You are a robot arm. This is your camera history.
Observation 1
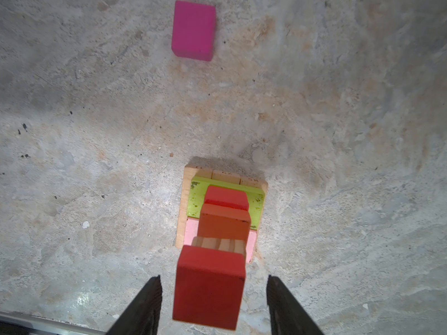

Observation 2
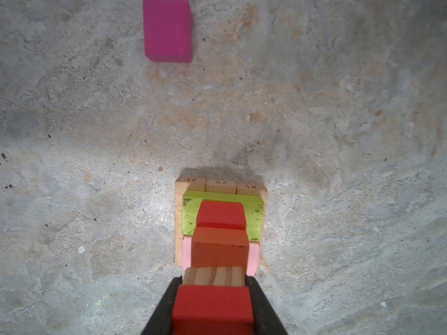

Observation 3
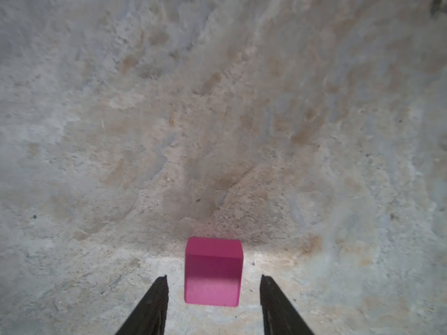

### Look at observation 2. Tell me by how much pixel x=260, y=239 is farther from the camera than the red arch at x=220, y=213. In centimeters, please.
2.6 centimetres

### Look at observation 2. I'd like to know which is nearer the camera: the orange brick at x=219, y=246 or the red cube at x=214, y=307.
the red cube

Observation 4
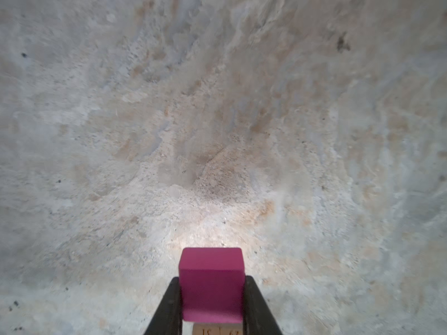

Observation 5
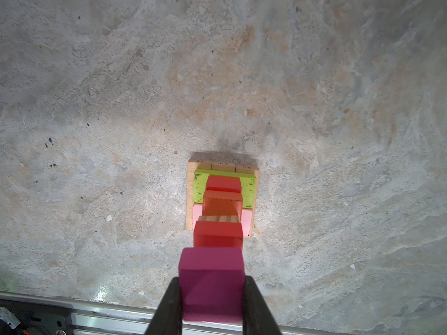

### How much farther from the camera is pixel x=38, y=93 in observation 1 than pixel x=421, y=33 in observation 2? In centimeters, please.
2.4 centimetres

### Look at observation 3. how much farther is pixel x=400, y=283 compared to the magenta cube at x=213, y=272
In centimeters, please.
2.3 centimetres

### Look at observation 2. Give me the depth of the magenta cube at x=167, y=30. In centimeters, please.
12.8 centimetres

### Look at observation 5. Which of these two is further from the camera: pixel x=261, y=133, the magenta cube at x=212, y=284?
pixel x=261, y=133

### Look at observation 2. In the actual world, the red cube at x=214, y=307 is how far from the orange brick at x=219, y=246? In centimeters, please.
2.7 centimetres

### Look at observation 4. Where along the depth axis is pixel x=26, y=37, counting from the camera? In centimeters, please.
11.9 centimetres

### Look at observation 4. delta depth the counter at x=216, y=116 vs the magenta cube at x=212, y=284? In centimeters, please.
5.3 centimetres

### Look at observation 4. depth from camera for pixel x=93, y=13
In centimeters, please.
12.0 centimetres

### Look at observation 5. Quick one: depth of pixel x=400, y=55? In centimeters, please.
18.6 centimetres

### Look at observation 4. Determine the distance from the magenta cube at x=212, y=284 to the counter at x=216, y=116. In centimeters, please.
9.8 centimetres

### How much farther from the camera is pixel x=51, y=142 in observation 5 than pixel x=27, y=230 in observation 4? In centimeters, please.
6.3 centimetres

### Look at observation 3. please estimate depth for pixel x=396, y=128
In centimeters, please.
9.8 centimetres

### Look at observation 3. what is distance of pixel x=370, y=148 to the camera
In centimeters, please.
10.0 centimetres

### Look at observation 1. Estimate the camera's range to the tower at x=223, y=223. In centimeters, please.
10.5 centimetres

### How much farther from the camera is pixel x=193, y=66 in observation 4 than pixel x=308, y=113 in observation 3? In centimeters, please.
3.3 centimetres

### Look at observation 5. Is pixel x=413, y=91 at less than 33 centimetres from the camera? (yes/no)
yes

